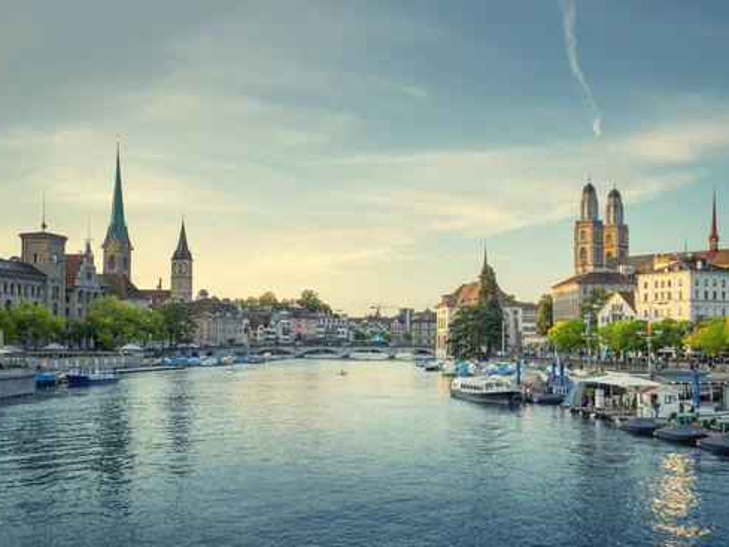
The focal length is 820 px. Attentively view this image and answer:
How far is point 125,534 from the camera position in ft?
99.3

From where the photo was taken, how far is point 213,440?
172 feet

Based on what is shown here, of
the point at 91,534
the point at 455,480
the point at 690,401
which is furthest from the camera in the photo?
the point at 690,401

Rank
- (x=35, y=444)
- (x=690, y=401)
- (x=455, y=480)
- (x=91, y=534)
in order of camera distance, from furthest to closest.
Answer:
(x=690, y=401) > (x=35, y=444) > (x=455, y=480) > (x=91, y=534)

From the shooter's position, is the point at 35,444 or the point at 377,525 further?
the point at 35,444

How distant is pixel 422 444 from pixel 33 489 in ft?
78.2

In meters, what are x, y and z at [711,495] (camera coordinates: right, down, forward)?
(15.40, 9.86, 37.10)

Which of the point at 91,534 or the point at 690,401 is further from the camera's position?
the point at 690,401

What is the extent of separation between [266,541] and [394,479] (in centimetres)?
1205

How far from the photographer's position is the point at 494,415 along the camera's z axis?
69.7m

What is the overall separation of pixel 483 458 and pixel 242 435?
16708mm

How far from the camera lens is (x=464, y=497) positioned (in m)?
36.9

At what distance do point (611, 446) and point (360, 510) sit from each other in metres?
22.5

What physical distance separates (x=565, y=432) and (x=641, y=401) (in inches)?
276

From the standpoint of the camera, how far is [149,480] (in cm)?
3927

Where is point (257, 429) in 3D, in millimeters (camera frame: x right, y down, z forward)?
(-7552, 11010, 57716)

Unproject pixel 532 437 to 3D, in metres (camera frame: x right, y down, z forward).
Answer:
(11.17, 10.89, 55.09)

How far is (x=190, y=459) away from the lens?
45.0 meters

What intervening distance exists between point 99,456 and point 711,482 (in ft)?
104

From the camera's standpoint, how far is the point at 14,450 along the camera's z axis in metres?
45.7

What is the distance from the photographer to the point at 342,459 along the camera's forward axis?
151ft

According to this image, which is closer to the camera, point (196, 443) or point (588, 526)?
point (588, 526)

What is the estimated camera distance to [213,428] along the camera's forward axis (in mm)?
58235
